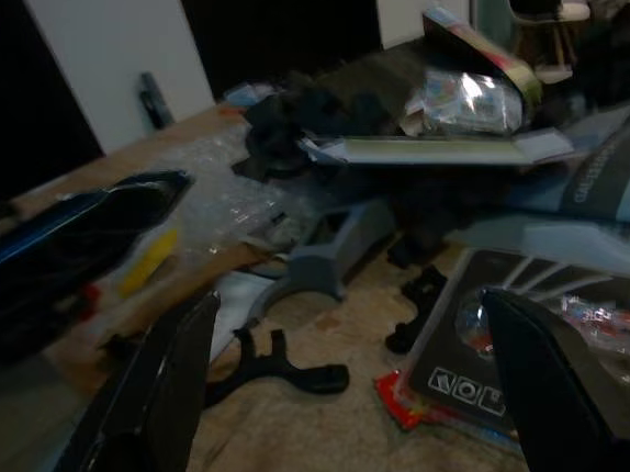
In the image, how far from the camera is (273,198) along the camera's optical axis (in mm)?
321

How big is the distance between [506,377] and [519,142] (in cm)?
22.7

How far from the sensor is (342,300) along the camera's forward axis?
0.834ft

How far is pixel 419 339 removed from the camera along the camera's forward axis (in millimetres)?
205

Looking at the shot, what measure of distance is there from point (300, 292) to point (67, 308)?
123 mm

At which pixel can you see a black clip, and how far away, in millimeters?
(283, 371), 216 millimeters

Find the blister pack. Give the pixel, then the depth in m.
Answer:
(462,350), 0.192 m

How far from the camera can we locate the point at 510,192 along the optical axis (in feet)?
0.907

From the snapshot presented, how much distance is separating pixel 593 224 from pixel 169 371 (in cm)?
24.3

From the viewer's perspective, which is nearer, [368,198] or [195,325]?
[195,325]

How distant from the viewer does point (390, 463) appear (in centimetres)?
16.7

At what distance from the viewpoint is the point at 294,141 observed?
0.305 m

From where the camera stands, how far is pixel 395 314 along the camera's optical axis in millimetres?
234

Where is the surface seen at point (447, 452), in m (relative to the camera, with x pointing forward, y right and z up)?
(0.164, 0.049, -0.080)

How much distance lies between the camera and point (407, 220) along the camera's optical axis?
0.291m

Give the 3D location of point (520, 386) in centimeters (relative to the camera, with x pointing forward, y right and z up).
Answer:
(8.0, 3.7, -2.7)

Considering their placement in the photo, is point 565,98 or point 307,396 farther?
point 565,98

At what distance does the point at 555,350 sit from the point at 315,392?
0.476ft

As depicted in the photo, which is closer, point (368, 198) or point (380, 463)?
point (380, 463)
